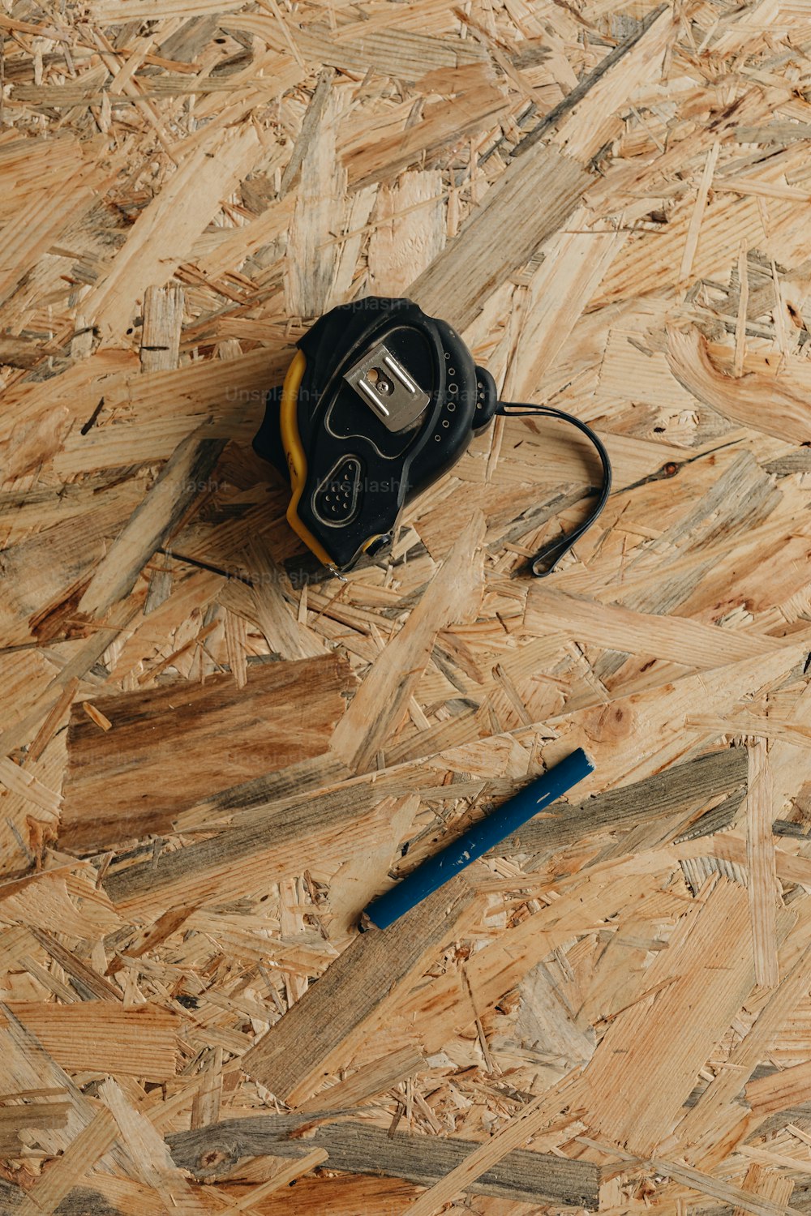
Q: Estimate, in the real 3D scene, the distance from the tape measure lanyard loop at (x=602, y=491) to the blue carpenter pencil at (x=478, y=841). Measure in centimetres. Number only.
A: 11.2
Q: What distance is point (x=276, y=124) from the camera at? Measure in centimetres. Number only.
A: 37.5
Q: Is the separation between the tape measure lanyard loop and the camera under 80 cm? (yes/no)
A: Yes
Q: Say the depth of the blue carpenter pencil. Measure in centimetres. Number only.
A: 36.9
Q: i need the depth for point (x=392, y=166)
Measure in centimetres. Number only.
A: 37.7
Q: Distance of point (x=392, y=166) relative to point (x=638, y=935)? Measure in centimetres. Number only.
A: 24.6
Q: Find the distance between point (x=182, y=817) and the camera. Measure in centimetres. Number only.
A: 36.7
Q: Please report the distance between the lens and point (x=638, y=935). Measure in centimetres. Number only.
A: 38.1
